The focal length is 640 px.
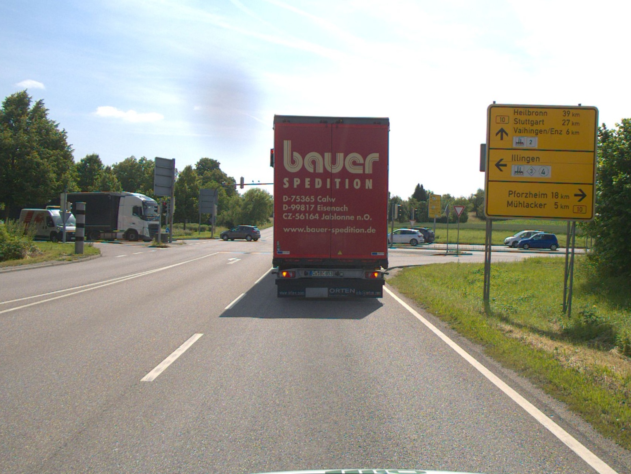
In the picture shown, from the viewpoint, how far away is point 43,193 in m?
43.0

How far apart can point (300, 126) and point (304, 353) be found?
6.87 meters

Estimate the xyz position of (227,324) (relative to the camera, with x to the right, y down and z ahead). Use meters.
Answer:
(-1.42, 1.36, 10.44)

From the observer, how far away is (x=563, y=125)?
14.4 metres

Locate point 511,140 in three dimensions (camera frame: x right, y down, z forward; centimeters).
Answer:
(454, -213, 1458)

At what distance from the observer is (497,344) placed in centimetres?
867

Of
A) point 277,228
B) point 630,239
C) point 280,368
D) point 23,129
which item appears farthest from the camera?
point 23,129

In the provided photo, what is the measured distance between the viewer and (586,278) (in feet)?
67.7

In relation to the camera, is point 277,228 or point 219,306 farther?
point 277,228

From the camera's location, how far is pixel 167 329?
9.99m

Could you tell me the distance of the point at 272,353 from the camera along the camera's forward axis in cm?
813

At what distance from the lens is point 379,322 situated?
1087 cm

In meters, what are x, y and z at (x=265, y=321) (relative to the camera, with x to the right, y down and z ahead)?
(-0.86, 1.38, 10.91)

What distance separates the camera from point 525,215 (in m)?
14.6

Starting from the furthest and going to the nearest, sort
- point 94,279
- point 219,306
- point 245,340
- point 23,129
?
point 23,129 > point 94,279 > point 219,306 > point 245,340

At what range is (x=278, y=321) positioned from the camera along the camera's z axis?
1095 cm

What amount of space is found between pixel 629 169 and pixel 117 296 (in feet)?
42.4

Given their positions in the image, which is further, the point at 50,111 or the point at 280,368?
the point at 50,111

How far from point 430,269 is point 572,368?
68.9 feet

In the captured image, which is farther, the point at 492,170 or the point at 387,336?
the point at 492,170

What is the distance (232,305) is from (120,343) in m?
4.61

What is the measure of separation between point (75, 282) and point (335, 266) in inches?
297

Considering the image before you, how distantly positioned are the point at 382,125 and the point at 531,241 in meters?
45.3
